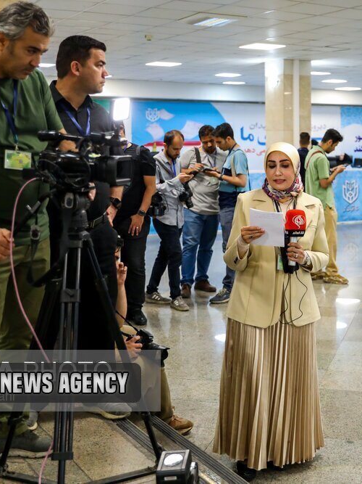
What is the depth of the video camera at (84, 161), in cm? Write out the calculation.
Edges: (23, 170), (130, 174)
Actual size ≈ 37.4 cm
Size in the image = √((130 - 23)² + (174 - 170)²) = 107 px
Focal length ≈ 730 px
Distance = focal length · actual size / size in the image = 730 · 37.4 / 107 = 255.2 cm
